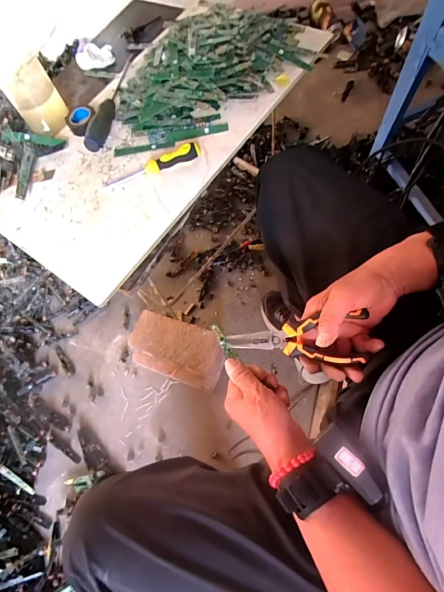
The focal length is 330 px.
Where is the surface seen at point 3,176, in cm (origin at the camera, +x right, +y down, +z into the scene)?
(-34.9, -18.9, 54.0)

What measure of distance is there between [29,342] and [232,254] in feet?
1.97

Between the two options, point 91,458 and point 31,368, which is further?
point 31,368

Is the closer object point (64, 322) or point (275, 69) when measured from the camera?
point (275, 69)

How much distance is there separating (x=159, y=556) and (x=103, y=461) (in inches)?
21.36

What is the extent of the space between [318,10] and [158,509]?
4.331ft

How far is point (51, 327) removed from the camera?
0.91 meters

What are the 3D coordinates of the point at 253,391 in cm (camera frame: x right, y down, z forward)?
(3.3, 10.3, 34.9)

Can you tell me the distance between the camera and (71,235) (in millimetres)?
490

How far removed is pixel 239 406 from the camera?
1.178 feet

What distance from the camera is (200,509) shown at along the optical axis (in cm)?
30.4

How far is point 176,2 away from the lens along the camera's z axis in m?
1.15

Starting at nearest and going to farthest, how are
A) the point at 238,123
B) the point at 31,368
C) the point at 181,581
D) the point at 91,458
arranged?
the point at 181,581 < the point at 238,123 < the point at 91,458 < the point at 31,368

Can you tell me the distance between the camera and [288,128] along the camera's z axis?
3.394 feet

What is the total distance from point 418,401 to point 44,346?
2.851 ft

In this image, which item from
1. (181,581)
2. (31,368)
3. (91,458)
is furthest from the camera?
(31,368)

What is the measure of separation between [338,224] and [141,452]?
658 millimetres

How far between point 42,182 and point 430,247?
21.45 inches

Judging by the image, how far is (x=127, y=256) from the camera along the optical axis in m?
0.46

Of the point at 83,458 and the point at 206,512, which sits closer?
the point at 206,512

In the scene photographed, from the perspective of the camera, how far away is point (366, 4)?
3.410 ft

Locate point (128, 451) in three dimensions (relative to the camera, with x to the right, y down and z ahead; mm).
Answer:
(-222, 372, 760)

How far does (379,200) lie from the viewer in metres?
0.45
